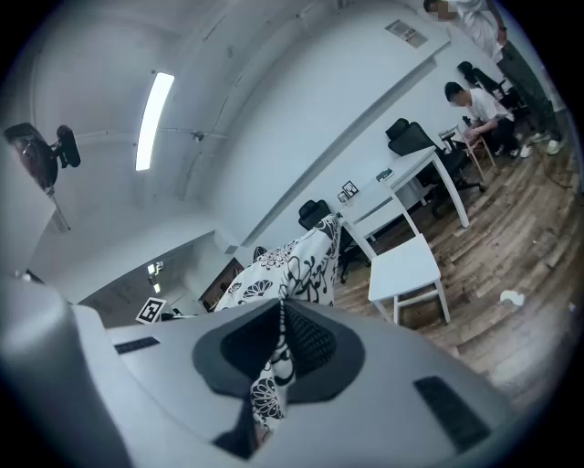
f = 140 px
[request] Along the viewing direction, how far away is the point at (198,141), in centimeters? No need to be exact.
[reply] 157 centimeters
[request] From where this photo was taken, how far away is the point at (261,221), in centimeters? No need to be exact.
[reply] 256 centimeters
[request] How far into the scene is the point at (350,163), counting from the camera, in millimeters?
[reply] 1730 millimeters
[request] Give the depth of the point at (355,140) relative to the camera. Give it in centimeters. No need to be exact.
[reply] 159 centimeters
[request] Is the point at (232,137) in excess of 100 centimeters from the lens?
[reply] Yes
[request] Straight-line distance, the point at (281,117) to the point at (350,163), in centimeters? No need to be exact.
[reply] 126 centimeters
